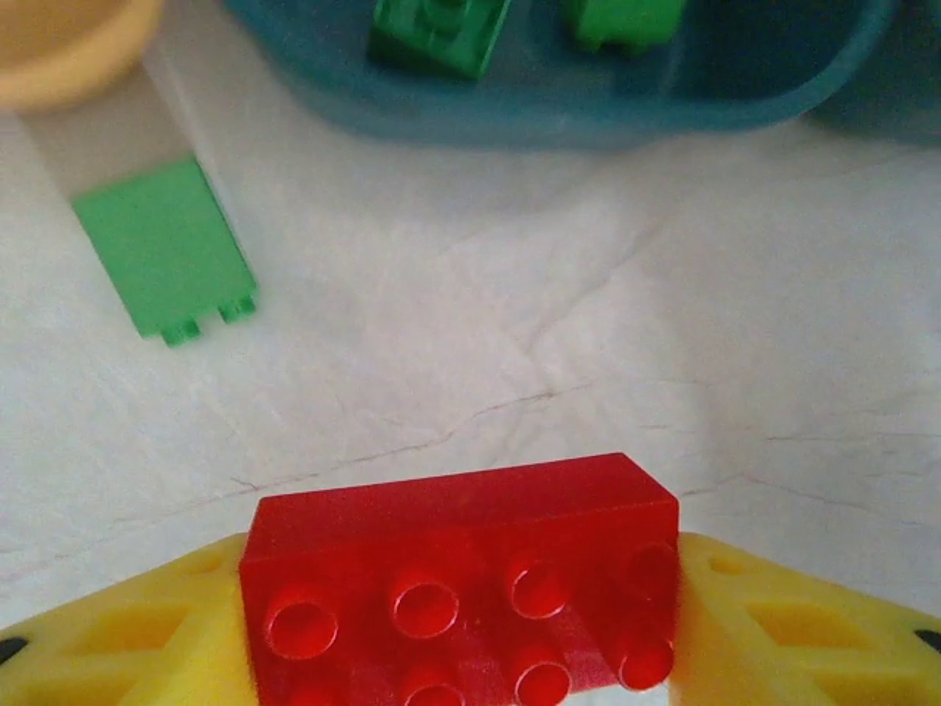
| the teal container at (890, 99) depth (from camera) | 17.3 cm. |
| the green lego at (158, 231) width (real) | 3.1 cm. |
| Euclidean the teal container at (890, 99)–the green lego at (158, 231) | 21.3 cm. |
| the red lego at (507, 584) distance from lens | 7.0 cm. |
